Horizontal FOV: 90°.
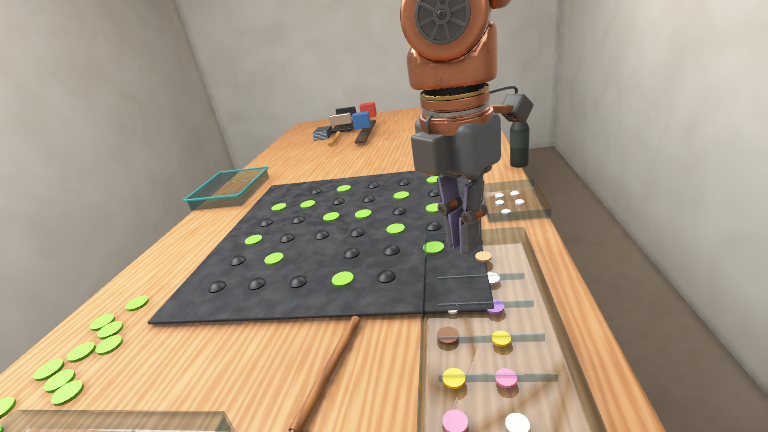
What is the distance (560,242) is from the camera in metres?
1.004

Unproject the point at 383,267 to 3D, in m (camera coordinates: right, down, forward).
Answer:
(-0.001, 0.134, 1.001)

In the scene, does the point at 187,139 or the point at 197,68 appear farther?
the point at 197,68

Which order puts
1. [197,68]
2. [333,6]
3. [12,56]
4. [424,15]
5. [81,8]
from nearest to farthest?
[424,15], [12,56], [81,8], [333,6], [197,68]

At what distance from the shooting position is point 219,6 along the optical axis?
3.333m

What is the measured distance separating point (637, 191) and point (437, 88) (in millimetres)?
2165

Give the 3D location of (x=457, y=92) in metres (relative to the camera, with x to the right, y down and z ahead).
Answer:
(0.063, -0.106, 0.331)

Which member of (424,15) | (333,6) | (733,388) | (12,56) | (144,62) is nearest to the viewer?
(424,15)

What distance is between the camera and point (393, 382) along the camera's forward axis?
703mm

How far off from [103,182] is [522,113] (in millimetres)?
2890

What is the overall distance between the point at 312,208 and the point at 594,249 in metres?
1.608

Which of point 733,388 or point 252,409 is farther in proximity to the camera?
point 733,388

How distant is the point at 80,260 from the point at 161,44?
1866mm

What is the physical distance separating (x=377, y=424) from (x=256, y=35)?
357.2 cm

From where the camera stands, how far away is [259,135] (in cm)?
386.0

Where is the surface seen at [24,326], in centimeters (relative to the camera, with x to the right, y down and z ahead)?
(-185.9, 57.1, 198.6)

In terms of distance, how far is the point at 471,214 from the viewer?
1.277 ft

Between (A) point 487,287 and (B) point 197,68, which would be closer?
(A) point 487,287

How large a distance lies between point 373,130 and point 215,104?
2239 mm

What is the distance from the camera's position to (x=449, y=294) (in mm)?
868

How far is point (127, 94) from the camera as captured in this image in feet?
9.057

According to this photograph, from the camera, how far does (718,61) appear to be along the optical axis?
137.7 cm

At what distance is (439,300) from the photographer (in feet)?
2.806
